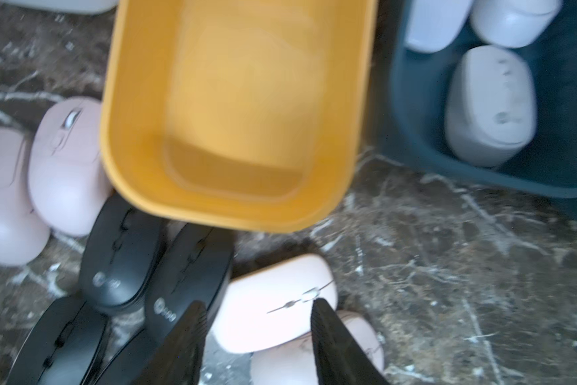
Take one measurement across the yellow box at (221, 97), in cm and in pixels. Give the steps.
Physical size ≈ 16.5 cm
Edges: (106, 86), (362, 112)
Apparent size = √((362 − 106)² + (112 − 86)²) = 257 px
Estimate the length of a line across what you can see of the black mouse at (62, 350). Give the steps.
Physical size ≈ 6.0 cm
Edges: (29, 334), (98, 368)
Apparent size = √((98 − 29)² + (368 − 334)²) = 77 px
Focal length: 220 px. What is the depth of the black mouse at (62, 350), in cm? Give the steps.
Distance from the camera = focal length × physical size ÷ apparent size = 220 × 6.0 ÷ 77 = 17.1 cm
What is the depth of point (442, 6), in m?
0.189
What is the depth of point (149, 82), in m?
0.178
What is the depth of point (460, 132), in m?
0.190
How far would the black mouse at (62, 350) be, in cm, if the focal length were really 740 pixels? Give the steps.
Distance from the camera = focal length × physical size ÷ apparent size = 740 × 6.0 ÷ 77 = 57.7 cm
